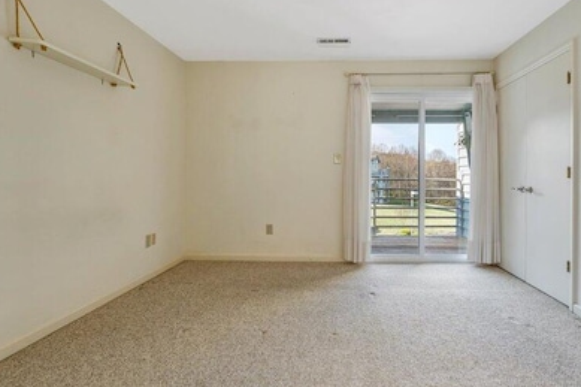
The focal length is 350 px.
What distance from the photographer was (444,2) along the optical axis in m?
2.64

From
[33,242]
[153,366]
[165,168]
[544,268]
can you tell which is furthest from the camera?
[165,168]

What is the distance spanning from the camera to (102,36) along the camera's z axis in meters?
3.04

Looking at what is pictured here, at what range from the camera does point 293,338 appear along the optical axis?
2337 mm

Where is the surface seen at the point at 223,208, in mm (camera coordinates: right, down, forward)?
(-783, 170, 4484)

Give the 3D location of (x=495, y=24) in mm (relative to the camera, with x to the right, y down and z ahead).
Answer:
(1906, -1565, 2987)

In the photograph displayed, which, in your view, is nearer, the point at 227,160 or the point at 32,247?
the point at 32,247

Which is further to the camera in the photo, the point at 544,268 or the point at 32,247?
the point at 544,268

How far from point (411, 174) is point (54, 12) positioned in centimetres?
371

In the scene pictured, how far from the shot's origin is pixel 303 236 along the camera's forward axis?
14.3ft

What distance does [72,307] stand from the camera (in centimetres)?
278

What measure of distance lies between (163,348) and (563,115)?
342 centimetres

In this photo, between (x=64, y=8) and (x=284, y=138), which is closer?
(x=64, y=8)

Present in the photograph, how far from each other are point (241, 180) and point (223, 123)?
0.73 meters

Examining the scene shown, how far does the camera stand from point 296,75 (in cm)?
427

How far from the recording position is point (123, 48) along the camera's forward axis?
331cm

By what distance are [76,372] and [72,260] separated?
0.97 m

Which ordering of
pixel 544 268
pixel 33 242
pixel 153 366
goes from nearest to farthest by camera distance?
pixel 153 366
pixel 33 242
pixel 544 268

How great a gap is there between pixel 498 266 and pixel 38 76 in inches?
180

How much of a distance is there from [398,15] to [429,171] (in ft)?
6.62

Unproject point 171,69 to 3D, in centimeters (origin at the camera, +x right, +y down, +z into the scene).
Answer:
(-131, -142, 414)

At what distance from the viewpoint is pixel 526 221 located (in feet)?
10.7

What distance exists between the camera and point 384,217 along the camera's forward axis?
4409 mm
